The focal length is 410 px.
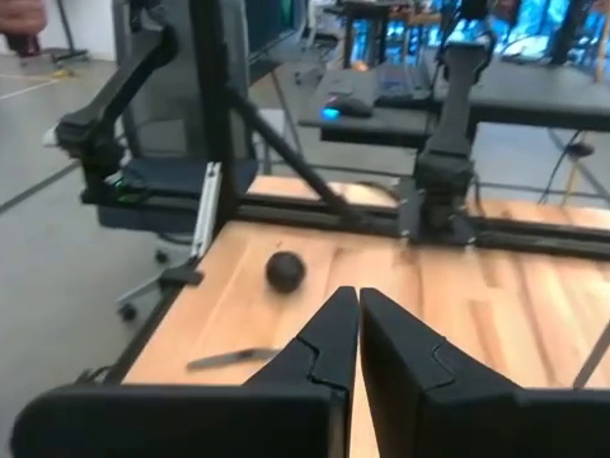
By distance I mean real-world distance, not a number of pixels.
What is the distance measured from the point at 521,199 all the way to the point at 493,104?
78.24 inches

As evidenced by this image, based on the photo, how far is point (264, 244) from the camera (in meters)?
0.68

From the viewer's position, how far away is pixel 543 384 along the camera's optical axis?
1.479 feet

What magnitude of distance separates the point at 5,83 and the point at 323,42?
145.63 inches

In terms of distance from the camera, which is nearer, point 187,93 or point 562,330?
point 562,330

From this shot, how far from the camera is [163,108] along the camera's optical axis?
1.61 metres

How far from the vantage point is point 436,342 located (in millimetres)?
72

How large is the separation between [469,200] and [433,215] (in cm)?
18.9

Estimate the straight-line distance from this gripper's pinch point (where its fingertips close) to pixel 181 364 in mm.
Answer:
425

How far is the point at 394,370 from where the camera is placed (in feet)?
0.23

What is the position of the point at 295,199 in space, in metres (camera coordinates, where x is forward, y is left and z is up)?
(0.767, 0.017, 0.055)

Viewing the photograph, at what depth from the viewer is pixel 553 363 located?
476mm

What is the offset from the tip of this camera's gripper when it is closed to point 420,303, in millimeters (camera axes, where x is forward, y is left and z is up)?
(455, -144, -84)

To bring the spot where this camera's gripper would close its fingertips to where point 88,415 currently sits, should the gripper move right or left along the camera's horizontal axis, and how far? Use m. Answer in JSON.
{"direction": "left", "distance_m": 0.034}

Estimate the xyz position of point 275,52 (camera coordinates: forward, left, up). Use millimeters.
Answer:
(5866, 416, 2493)

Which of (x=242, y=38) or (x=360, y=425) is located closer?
(x=360, y=425)

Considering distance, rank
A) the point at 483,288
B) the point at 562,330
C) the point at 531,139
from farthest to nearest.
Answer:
the point at 531,139
the point at 483,288
the point at 562,330

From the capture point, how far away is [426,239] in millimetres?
671

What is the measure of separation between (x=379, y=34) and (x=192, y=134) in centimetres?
289.2

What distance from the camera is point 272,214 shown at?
2.410ft

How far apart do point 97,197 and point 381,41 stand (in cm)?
381.2

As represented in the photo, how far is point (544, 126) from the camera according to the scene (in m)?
0.92

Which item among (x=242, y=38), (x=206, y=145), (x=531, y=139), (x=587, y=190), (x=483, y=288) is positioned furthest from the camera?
(x=531, y=139)

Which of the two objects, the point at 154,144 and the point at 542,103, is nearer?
the point at 542,103

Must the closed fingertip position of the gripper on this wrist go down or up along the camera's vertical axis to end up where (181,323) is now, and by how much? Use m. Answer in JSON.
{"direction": "down", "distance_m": 0.102}

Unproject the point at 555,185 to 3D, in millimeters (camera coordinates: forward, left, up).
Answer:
(2768, -1747, 305)

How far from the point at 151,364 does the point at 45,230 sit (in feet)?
7.07
